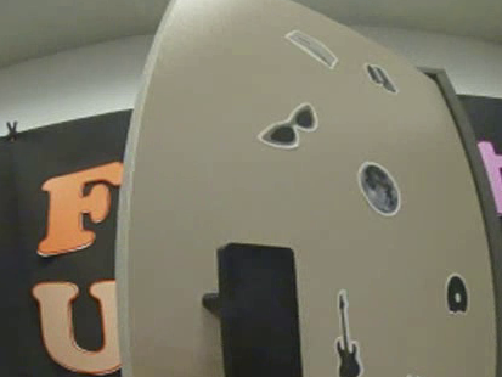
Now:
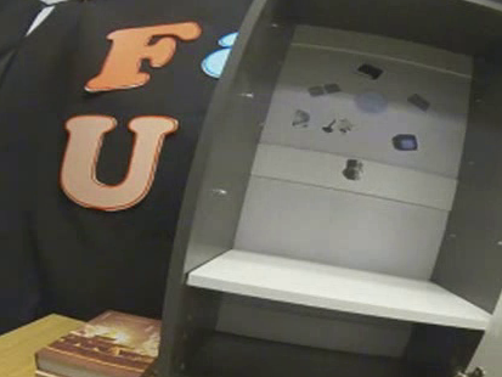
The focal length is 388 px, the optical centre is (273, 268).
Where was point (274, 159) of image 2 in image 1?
hidden
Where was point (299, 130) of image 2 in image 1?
hidden
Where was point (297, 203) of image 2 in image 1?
hidden
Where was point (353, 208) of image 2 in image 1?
hidden
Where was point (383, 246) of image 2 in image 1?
hidden
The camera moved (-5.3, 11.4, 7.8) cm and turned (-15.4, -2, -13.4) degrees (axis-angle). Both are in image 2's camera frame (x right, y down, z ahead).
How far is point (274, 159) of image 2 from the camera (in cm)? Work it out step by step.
Same point in image 1: hidden, so can't triangulate
Depth by eye ≈ 80.4 cm
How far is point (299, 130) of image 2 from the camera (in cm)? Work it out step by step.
Same point in image 1: hidden, so can't triangulate
Depth by eye ≈ 79.3 cm
